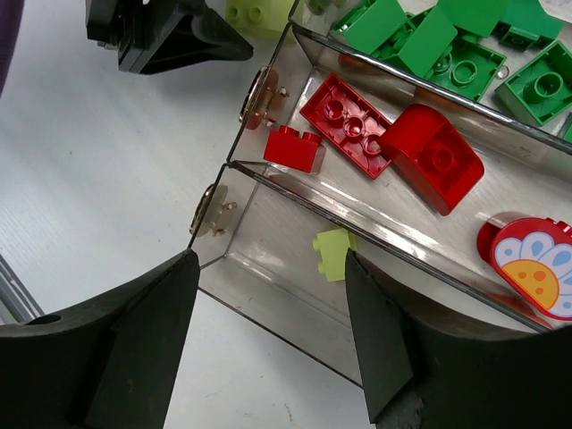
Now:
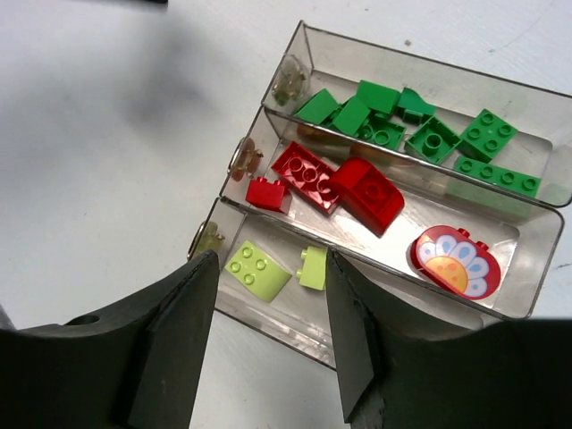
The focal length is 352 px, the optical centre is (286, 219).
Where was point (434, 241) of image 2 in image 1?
[521, 239]
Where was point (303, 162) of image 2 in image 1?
[345, 106]
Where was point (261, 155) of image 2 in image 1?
[286, 95]
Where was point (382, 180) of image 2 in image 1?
[457, 143]
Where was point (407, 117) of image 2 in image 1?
[509, 38]
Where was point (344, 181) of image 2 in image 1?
[402, 145]
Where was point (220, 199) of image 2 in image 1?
[228, 166]
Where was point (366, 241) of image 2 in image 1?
[423, 219]
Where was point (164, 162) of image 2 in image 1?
[161, 90]
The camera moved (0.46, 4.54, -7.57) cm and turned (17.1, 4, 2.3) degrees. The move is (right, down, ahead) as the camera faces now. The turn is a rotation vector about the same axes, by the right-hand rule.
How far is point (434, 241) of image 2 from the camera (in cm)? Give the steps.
In image 1: (521, 239)
Lens distortion: small
With the camera's turn undone = (521, 239) rotated by (-17.1, -4, -2.3) degrees = (502, 337)
Shift in y = 337 − 241 = 96 px
Pixels from centre = 337 − 219 = 118 px
Depth = (focal length × move down − pixels from centre × move ahead) / shift = (352 × 4.54 − 118 × (-7.57)) / 96 = (1598.08 − (-893.26)) / 96 = 2491.34 / 96 = 26.0 cm
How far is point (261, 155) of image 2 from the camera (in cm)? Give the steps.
In image 1: (286, 95)
Lens distortion: small
With the camera's turn undone = (286, 95) rotated by (-17.1, -4, -2.3) degrees = (259, 205)
Shift in y = 205 − 155 = 50 px
Pixels from centre = 205 − 219 = -14 px
Depth = (focal length × move down − pixels from centre × move ahead) / shift = (352 × 4.54 − (-14) × (-7.57)) / 50 = (1598.08 − 105.98) / 50 = 1492.1 / 50 = 29.8 cm
